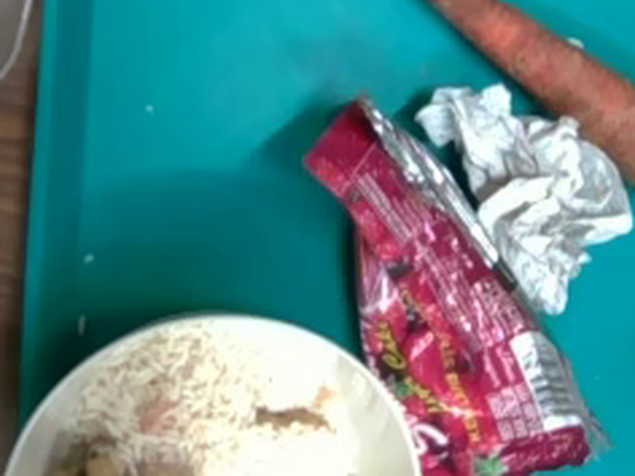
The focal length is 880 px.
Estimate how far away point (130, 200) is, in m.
0.278
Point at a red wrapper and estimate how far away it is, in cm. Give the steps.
Location: (464, 356)
Opposite edges: (360, 330), (501, 269)
Span in pixels = √((501 − 360)² + (330 − 269)²) = 154 px
True span ≈ 4.8 cm
Depth = focal length × true span / span in pixels = 880 × 4.8 / 154 = 27.4 cm
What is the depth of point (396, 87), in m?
0.290
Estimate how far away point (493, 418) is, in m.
0.271
